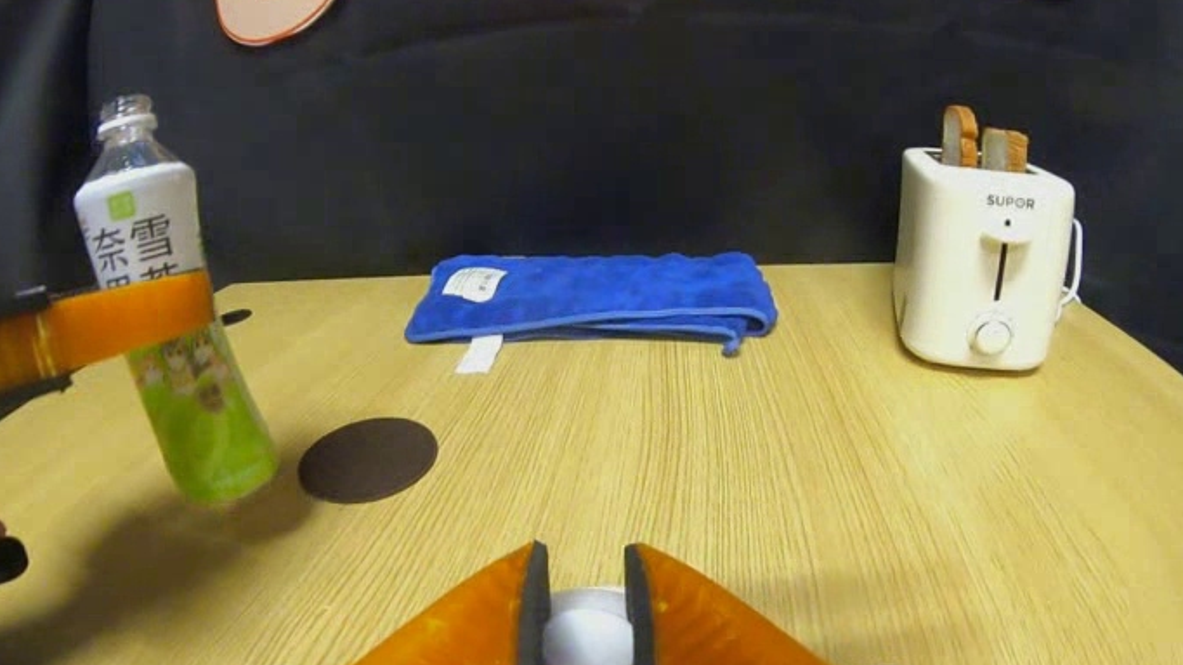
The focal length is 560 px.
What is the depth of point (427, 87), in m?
0.584
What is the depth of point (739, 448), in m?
0.313
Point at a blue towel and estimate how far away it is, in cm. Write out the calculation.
Position in the image: (524, 297)
Edges: (420, 302), (772, 302)
Apparent size = 772 - 420 = 352 px
True size ~ 34.8 cm
Distance from the camera = focal length * true size / apparent size = 560 * 34.8 / 352 = 55.4 cm
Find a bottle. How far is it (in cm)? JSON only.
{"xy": [137, 193], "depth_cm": 16.2}
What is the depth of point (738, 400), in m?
0.369
